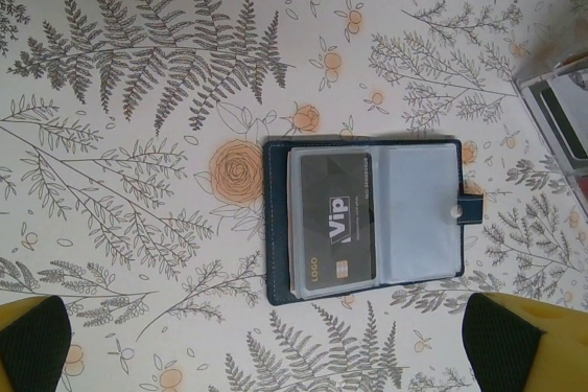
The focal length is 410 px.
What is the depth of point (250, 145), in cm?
25.6
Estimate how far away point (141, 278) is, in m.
0.234
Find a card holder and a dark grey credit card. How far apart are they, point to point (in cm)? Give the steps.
Card holder: pixel (413, 194), depth ~ 28.1 cm
Dark grey credit card: pixel (335, 182), depth ~ 26.4 cm
Gap in the image plane ~ 5.8 cm
Depth gap = 28.1 - 26.4 = 1.7 cm
Straight-line distance = sqrt(gap in the image plane**2 + depth gap**2) = sqrt(5.8**2 + 1.7**2) = 6.0 cm
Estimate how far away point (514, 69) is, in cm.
33.2
